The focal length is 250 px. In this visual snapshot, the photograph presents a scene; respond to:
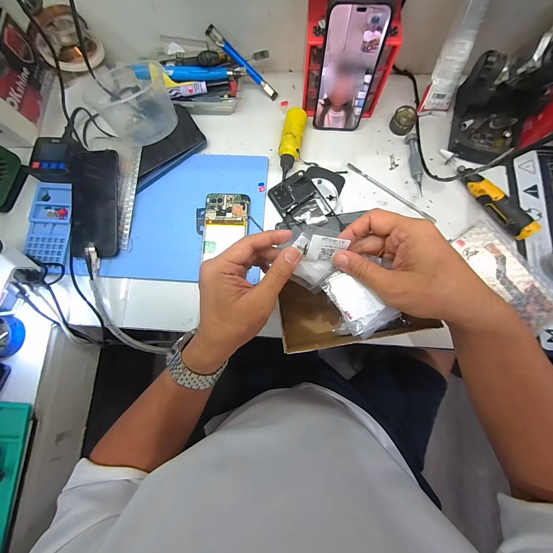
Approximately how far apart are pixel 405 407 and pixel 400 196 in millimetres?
412

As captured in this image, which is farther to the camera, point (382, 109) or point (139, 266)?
point (382, 109)

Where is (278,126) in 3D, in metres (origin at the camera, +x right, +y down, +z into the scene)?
(0.003, -0.267, 0.441)

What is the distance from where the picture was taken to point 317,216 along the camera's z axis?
393 millimetres

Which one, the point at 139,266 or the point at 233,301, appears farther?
the point at 139,266

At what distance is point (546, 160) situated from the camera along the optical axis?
0.412 metres

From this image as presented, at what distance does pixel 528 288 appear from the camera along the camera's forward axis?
0.360m

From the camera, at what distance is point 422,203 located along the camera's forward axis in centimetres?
40.4

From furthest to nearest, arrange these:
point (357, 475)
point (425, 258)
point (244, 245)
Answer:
point (357, 475) → point (244, 245) → point (425, 258)

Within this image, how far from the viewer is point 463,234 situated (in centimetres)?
38.5

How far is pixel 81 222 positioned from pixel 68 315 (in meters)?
0.146

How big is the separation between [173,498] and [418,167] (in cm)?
53.0

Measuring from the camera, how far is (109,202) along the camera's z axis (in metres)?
0.386

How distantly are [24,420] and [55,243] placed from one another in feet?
0.858

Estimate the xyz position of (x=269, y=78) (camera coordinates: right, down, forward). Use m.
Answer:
(-0.012, -0.369, 0.460)

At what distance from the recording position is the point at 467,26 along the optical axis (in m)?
0.346

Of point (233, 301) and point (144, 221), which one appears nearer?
point (233, 301)

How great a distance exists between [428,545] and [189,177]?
520mm

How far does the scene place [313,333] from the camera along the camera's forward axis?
36.3 cm

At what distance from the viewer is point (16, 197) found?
42.1cm

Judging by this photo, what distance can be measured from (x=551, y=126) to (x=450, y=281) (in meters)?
0.390

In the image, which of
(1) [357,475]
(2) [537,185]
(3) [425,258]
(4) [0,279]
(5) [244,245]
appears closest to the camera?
(3) [425,258]

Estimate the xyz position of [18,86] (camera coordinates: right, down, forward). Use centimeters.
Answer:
(-42.8, -31.6, 41.0)
